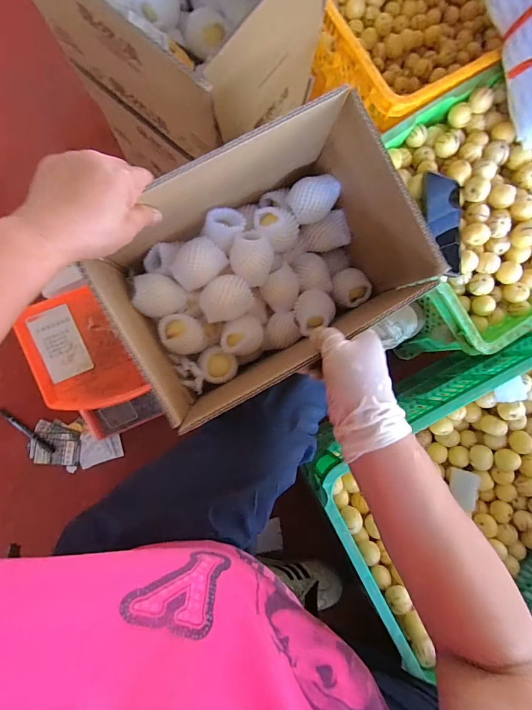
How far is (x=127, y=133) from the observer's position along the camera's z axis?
25.03 inches

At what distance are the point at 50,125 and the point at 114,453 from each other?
0.735 metres

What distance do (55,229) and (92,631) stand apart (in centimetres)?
26.2

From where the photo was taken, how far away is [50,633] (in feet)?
0.623

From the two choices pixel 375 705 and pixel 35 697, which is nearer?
pixel 35 697

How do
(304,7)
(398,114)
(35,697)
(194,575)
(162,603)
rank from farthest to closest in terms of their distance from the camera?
(398,114)
(304,7)
(194,575)
(162,603)
(35,697)

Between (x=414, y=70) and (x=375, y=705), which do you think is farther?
(x=414, y=70)

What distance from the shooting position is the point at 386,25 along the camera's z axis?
733 mm

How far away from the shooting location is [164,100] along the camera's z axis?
447 mm

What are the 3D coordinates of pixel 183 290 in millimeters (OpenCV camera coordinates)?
(-102, -80, 456)

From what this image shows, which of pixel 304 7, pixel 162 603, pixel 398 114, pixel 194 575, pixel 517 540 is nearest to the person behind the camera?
pixel 162 603

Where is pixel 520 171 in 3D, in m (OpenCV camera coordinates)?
(0.414, -0.299, 0.601)

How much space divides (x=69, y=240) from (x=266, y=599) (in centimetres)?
31.2

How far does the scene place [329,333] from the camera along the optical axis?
339mm

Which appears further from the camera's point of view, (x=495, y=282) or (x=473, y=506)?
(x=473, y=506)

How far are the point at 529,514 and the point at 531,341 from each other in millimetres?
321

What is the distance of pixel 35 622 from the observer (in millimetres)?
191

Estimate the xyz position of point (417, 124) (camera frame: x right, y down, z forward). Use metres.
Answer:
(0.247, -0.376, 0.602)

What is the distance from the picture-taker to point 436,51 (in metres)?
0.747

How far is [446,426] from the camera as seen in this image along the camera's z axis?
2.316 ft

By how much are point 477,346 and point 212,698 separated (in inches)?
22.10

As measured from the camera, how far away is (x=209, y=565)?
0.279m

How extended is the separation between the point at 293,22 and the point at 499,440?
720 millimetres
